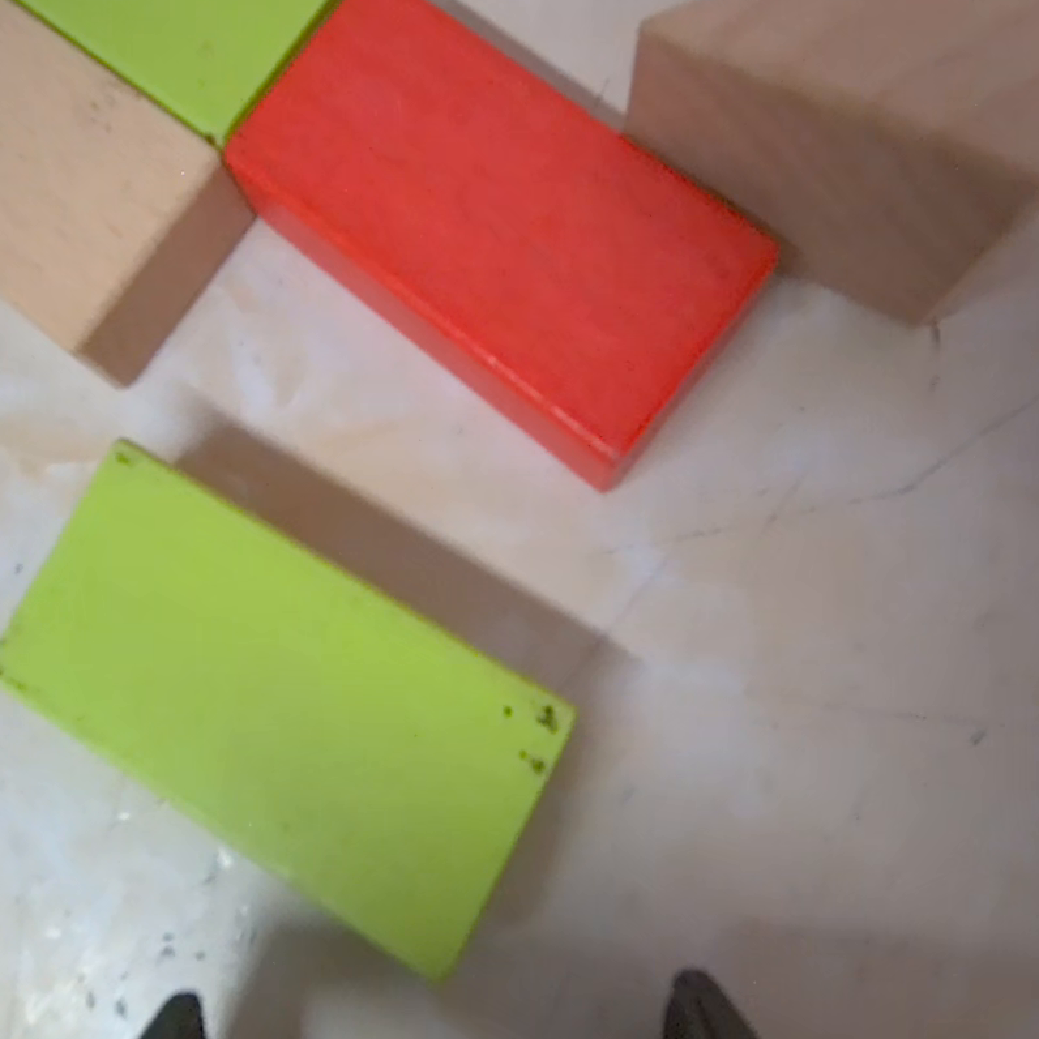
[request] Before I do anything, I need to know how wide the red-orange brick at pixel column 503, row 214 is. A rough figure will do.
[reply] 0.03 metres
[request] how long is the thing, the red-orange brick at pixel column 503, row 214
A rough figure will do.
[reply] 0.06 metres
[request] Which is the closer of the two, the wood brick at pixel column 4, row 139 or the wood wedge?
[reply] The wood wedge
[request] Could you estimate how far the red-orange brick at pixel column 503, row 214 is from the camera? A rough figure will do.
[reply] 0.10 metres
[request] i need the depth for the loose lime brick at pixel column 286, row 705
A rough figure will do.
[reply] 0.09 metres
